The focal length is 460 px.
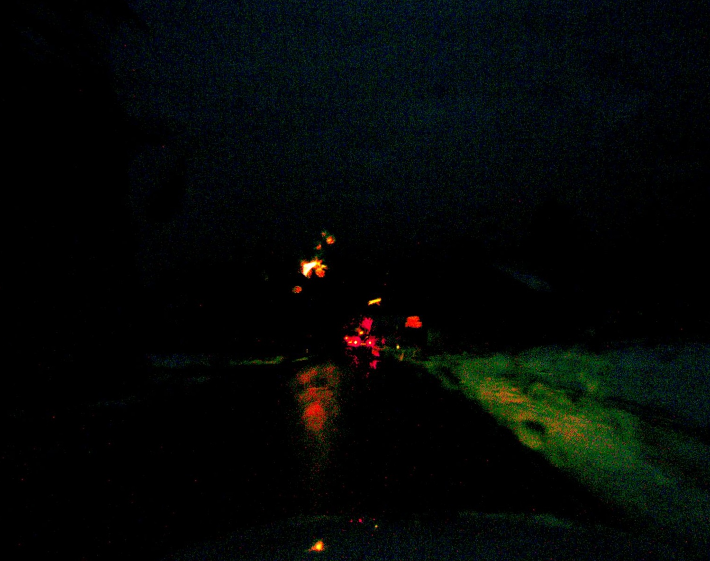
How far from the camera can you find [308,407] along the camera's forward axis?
393 inches

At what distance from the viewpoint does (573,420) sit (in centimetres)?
662

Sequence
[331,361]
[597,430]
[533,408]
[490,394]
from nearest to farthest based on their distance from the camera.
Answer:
[597,430]
[533,408]
[490,394]
[331,361]

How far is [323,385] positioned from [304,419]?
5.56 m

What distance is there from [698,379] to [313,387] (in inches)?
401

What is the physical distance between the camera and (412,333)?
3071 cm

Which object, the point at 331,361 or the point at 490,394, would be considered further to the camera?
the point at 331,361

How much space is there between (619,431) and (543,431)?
1070 millimetres

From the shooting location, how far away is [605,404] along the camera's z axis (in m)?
7.20

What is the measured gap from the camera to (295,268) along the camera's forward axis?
51.8 metres

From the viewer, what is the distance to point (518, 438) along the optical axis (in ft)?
20.6

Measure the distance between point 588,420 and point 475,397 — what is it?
3.95 meters

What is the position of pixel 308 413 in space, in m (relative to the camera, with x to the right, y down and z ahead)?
(-0.90, 2.57, 8.97)

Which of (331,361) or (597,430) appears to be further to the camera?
(331,361)

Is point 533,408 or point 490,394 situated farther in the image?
point 490,394

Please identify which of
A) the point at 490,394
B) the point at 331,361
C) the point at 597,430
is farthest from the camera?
the point at 331,361

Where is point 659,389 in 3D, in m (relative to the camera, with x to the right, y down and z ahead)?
(6.62, 2.28, 9.08)

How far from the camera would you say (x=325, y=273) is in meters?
54.3

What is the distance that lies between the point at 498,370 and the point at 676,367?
6.10m

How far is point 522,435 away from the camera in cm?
640

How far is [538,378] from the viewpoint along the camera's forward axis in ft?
40.3

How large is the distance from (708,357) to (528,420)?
36.0 feet

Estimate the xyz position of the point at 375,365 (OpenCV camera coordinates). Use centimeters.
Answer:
(102, 422, 2295)
